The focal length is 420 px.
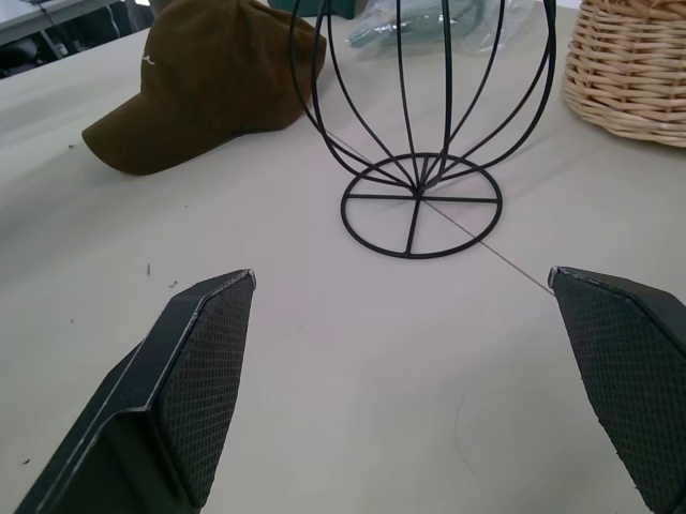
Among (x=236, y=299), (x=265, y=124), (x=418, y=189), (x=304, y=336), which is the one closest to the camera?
(x=236, y=299)

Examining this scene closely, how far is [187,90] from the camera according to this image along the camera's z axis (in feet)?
1.387

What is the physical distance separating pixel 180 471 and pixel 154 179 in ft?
1.373

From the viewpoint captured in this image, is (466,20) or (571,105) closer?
(571,105)

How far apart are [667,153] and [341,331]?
307 mm

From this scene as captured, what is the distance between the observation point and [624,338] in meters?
0.074

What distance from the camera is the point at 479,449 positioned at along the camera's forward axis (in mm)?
183

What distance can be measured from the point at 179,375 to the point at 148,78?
449mm

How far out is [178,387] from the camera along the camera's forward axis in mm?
62

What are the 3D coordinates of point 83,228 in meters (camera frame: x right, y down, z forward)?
(-0.235, -0.027, 0.388)

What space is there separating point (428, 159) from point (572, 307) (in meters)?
0.291

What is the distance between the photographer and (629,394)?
0.240ft

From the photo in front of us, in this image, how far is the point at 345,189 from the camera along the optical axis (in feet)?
1.194

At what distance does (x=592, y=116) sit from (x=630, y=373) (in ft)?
1.188

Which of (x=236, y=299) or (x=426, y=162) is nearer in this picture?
(x=236, y=299)

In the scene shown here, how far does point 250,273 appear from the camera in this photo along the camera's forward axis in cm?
9.6

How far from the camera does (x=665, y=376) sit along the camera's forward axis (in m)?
0.065

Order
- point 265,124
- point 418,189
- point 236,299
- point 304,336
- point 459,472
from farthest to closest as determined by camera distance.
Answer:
point 265,124
point 418,189
point 304,336
point 459,472
point 236,299

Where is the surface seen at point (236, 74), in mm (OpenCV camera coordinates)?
(-102, -185, 425)

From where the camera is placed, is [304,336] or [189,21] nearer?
[304,336]

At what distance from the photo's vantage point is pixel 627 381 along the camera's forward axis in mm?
74

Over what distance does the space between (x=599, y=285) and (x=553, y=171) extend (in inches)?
11.73

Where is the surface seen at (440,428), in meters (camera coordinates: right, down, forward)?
(0.048, 0.080, 0.198)
